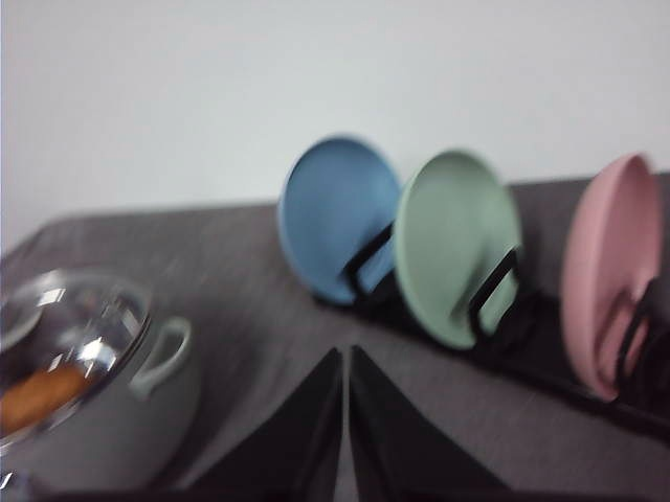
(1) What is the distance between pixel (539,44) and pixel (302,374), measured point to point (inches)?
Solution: 20.5 inches
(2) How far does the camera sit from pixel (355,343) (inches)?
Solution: 21.2 inches
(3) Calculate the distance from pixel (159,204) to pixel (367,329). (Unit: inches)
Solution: 24.4 inches
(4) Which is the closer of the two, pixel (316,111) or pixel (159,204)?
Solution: pixel (316,111)
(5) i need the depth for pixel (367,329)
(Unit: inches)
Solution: 21.8 inches
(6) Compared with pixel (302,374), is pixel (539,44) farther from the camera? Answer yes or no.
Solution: yes
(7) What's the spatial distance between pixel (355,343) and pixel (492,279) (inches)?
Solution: 6.7 inches
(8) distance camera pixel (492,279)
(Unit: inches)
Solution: 18.3 inches
